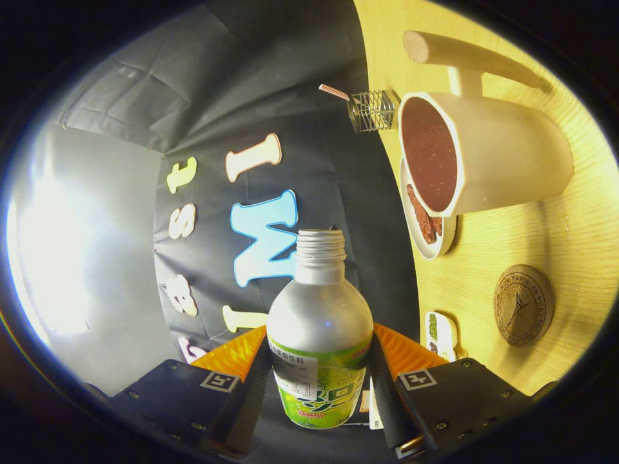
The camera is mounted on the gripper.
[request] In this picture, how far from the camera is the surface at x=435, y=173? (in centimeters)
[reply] approximately 10.8 cm
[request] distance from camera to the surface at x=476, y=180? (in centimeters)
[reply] approximately 6.0 cm
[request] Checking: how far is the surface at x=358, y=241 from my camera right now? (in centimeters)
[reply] approximately 60.6 cm
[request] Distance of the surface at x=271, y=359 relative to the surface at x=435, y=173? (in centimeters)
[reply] approximately 16.6 cm
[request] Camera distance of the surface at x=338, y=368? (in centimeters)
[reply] approximately 8.8 cm
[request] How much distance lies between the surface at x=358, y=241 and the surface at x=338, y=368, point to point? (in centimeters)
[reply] approximately 53.6 cm
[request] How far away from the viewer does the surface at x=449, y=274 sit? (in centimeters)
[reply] approximately 26.4 cm
